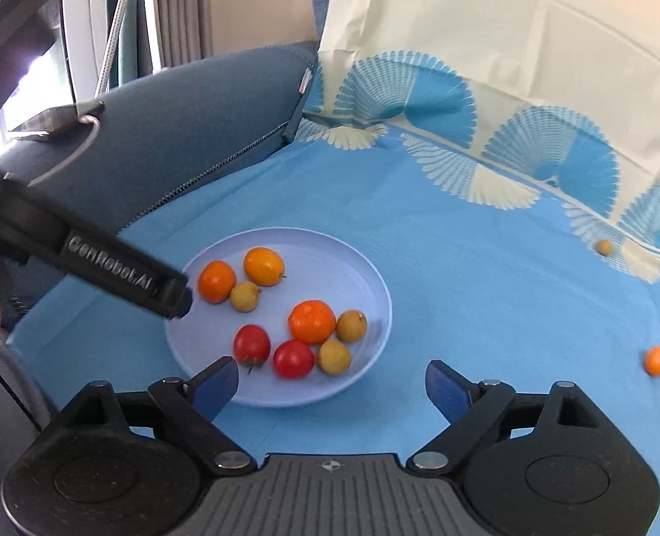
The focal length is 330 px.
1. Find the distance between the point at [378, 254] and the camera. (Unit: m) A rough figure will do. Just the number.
0.36
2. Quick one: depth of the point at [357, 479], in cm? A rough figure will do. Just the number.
5
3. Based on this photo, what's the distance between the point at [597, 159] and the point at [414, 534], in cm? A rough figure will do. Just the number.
62
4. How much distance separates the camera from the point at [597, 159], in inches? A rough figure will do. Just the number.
16
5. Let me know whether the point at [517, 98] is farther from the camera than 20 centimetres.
yes
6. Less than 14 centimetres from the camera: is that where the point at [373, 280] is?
no
